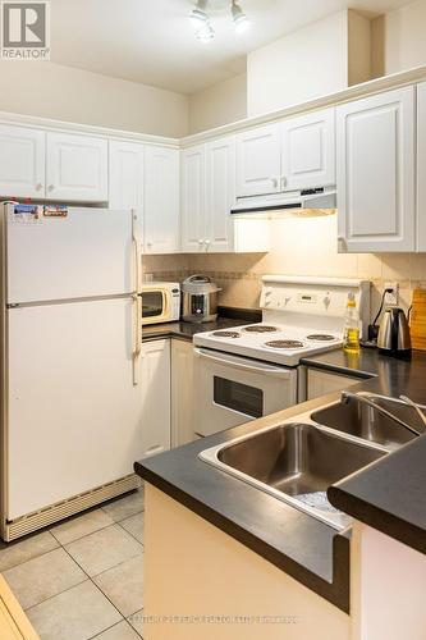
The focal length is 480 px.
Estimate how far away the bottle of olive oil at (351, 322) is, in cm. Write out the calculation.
Edge pixels: (351, 292), (351, 352)
True size ~ 31.8 cm
Size in pixels = 352 - 292 = 60 px
Depth = focal length * true size / size in pixels = 480 * 31.8 / 60 = 254.4 cm
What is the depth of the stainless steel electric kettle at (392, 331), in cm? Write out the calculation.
Edge pixels: (394, 306), (394, 356)
True size ~ 24.6 cm
Size in pixels = 356 - 306 = 50 px
Depth = focal length * true size / size in pixels = 480 * 24.6 / 50 = 236.2 cm
